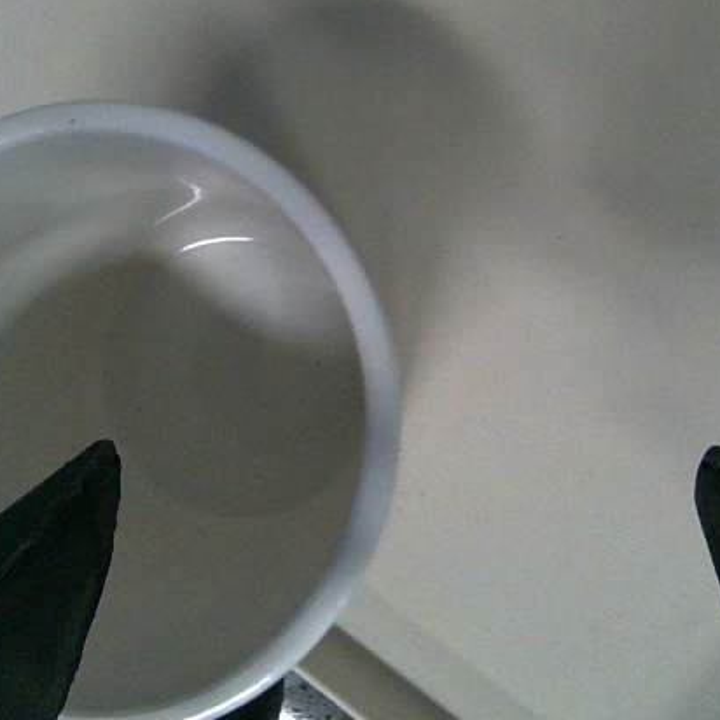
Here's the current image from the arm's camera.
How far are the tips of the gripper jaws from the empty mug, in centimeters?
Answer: 10.1 cm
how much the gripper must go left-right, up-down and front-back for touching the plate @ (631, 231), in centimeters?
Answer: Right: 6.0 cm, up: 0.2 cm, forward: 8.0 cm
